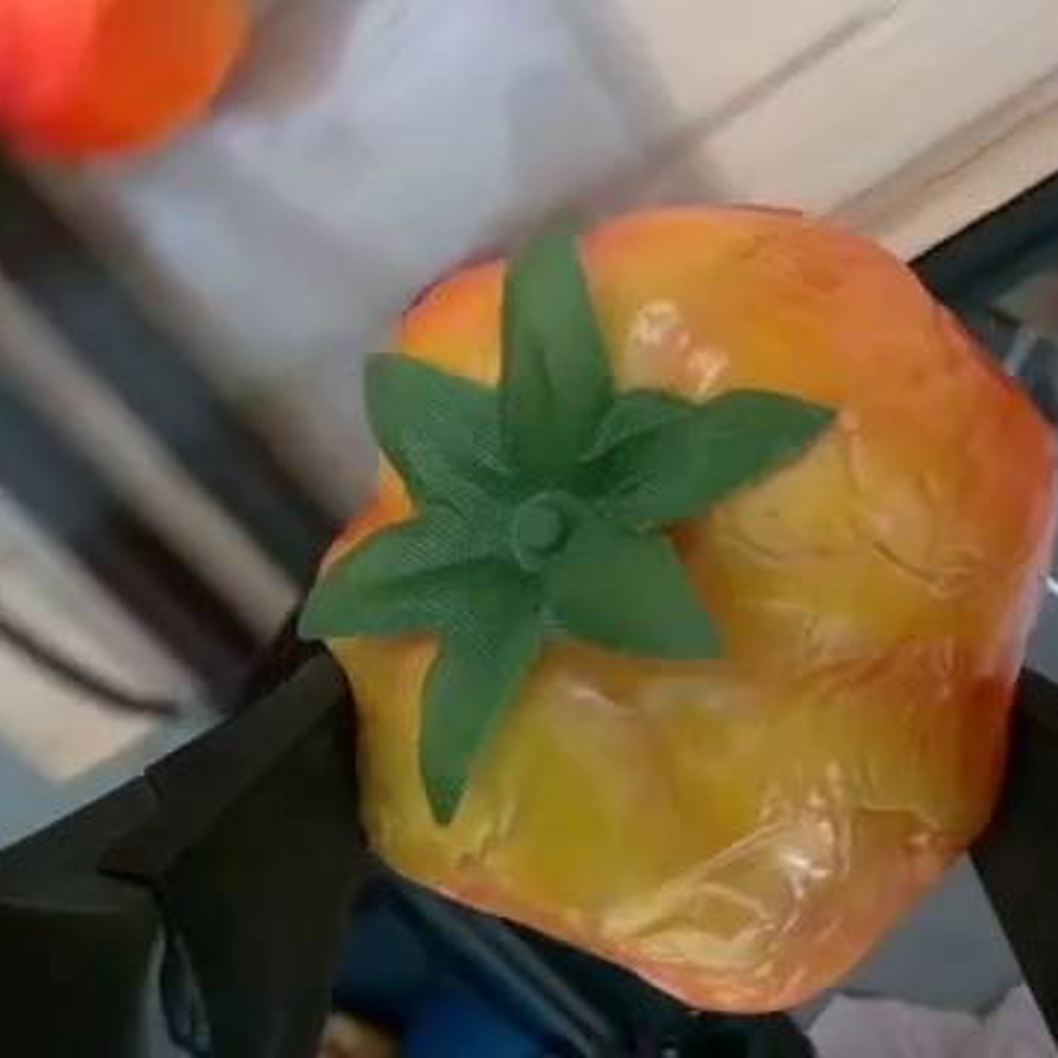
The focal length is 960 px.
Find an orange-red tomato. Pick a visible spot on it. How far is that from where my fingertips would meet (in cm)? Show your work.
Where the fingertips would meet: at (664, 704), depth ≈ 11.0 cm
Orange-red tomato: at (721, 806), depth ≈ 8.1 cm
Ahead = object depth - fingertip depth = 8.1 - 11.0 = -2.9 cm
Right of the fingertips ≈ 0.2 cm
Down from the fingertips ≈ 0.4 cm
Total distance = √(ahead² + right² + down²) = √((-2.9)² + 0.2² + 0.4²) = 2.9 cm
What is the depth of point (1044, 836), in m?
0.086
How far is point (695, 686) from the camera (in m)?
0.081
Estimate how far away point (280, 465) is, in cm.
30.8
